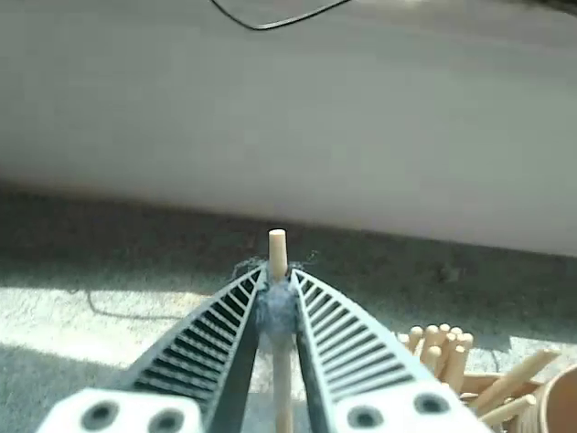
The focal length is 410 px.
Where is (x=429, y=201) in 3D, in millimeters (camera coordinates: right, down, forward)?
(151, -16, 443)

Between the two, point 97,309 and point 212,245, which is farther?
point 212,245

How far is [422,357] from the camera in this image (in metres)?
0.206

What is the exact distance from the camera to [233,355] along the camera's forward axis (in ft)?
0.312

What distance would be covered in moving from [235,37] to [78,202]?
0.285 m

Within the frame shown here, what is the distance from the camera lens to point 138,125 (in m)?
0.406

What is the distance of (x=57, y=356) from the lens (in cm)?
37.1

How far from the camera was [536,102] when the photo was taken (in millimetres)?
341

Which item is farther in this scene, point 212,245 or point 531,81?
point 212,245

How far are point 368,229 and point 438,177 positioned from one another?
0.352 ft

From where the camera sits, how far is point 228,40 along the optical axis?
0.329m

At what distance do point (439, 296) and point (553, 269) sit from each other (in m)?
0.151

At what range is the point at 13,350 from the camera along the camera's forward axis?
14.61 inches

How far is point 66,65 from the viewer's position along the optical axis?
1.187 feet

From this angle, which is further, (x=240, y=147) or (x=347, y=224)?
(x=347, y=224)

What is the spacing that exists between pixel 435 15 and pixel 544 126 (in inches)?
6.40

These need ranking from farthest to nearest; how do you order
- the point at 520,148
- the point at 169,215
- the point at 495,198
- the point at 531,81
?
the point at 169,215
the point at 495,198
the point at 520,148
the point at 531,81

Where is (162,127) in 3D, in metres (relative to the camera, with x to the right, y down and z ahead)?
(-0.123, -0.087, 0.404)

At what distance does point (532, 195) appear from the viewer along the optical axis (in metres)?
0.422

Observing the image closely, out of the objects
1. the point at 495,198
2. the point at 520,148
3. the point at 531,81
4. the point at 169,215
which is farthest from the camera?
the point at 169,215

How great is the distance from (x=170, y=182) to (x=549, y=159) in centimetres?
38.1

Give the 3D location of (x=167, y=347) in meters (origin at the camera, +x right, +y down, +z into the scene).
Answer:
(-0.027, 0.030, 0.094)

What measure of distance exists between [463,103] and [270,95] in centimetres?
16.4
